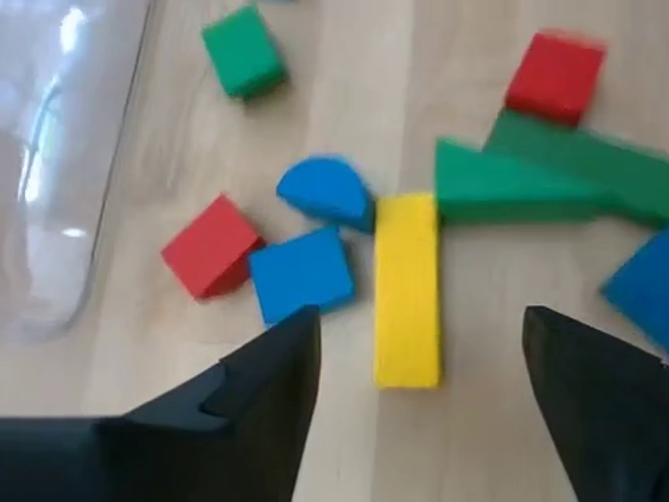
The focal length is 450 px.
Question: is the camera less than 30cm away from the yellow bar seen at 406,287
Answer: Yes

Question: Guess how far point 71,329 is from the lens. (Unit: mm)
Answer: It's roughly 229mm from the lens.

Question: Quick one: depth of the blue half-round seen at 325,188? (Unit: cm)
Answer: It's roughly 17cm from the lens.

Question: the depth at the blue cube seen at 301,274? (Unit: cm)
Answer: Roughly 18cm from the viewpoint.

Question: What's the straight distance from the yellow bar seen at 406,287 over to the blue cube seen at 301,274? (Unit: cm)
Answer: approx 4cm

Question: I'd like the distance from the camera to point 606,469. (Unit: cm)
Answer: Estimated at 7cm.

